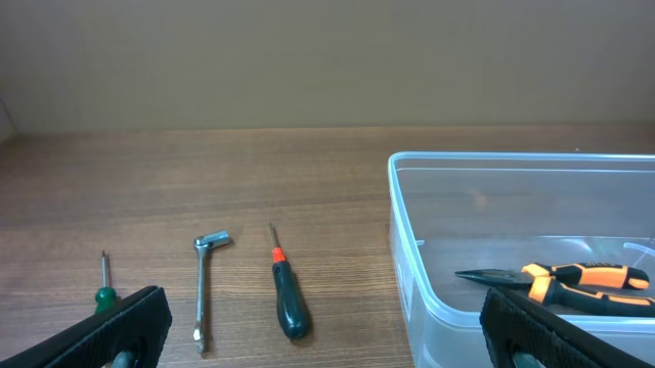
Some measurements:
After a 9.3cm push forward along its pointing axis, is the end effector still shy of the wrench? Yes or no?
yes
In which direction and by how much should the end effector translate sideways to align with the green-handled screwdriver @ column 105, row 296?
left: 19.1cm
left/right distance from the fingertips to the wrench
left: 12.2cm
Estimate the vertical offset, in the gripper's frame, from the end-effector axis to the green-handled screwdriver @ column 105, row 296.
down: 13.8cm
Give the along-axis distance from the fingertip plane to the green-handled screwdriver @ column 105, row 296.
14.0cm
